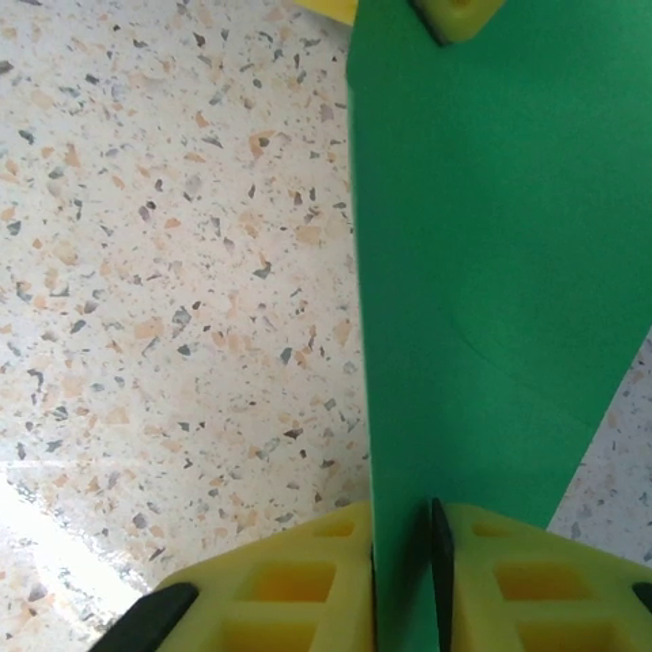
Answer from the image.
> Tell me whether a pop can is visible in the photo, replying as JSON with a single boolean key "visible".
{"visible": false}
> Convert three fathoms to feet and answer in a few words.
18 feet
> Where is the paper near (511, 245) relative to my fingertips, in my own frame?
2.1 cm to the right, 3.9 cm up, 4.0 cm forward
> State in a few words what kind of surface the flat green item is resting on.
on a speckled, stone-like surface
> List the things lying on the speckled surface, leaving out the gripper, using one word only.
sheet
